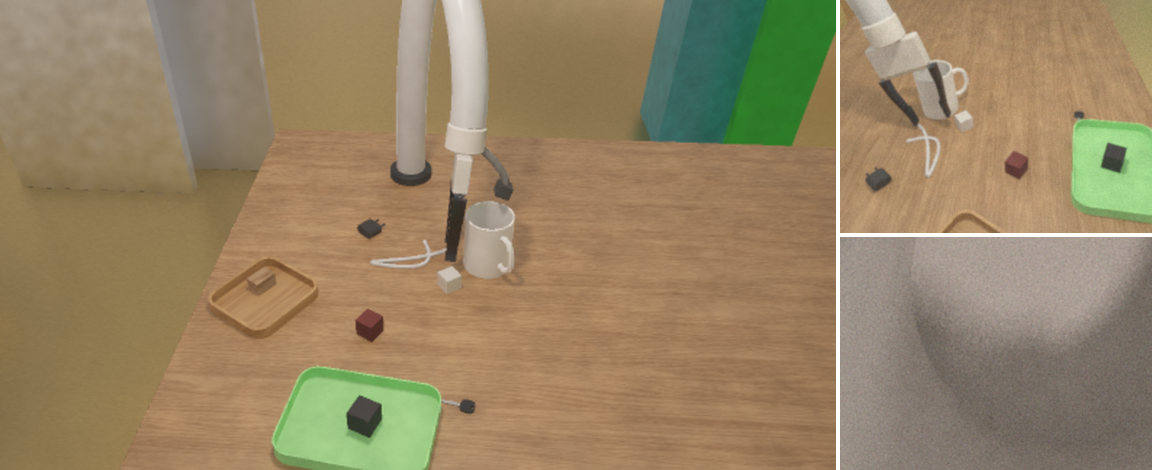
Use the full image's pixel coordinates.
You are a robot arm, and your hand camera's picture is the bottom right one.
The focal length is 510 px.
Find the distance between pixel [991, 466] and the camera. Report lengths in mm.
103

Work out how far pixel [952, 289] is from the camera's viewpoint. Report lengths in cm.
12.2

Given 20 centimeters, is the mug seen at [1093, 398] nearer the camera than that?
Yes

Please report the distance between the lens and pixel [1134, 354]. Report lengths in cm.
13.0

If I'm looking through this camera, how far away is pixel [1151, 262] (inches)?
4.9

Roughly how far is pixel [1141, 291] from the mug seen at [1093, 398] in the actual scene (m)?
0.030

